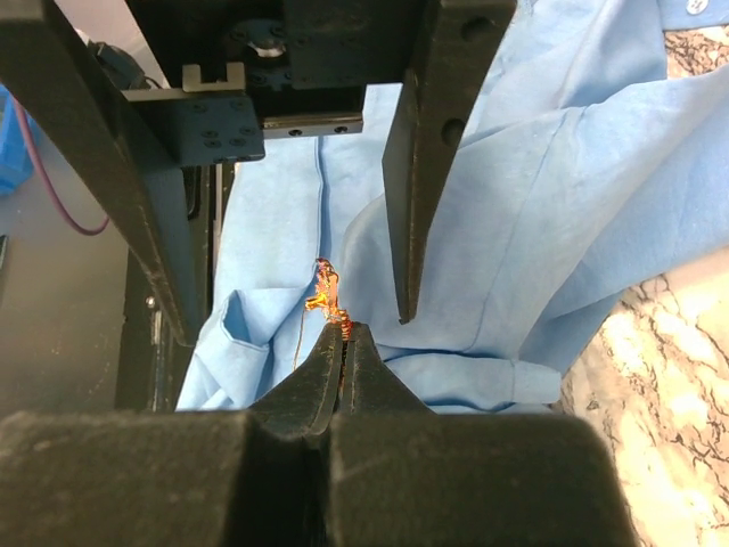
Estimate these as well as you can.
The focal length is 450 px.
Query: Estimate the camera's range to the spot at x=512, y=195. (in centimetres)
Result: 20.0 cm
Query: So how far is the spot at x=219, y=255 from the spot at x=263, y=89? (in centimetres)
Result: 30.4 cm
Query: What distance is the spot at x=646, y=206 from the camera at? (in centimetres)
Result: 23.3 cm
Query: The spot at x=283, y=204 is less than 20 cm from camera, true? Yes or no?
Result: no
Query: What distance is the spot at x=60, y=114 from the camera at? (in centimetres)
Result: 11.9 cm
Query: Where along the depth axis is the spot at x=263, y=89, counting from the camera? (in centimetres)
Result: 17.2 cm
